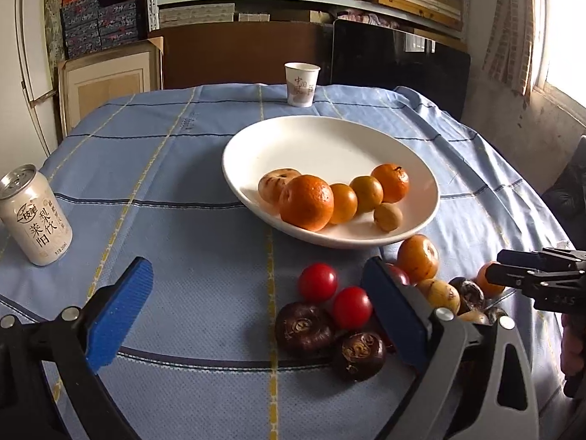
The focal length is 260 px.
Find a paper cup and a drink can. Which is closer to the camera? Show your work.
Paper cup: at (302, 84), depth ~ 48.6 cm
Drink can: at (35, 216), depth ~ 16.9 cm
Compare the depths: 16.9 < 48.6
Closer: drink can
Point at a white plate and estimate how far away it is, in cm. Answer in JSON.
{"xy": [282, 146], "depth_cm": 35.9}
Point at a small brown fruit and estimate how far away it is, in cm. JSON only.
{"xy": [387, 217], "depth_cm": 22.1}
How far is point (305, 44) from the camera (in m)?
1.177
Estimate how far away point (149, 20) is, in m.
1.060
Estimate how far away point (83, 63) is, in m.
1.057
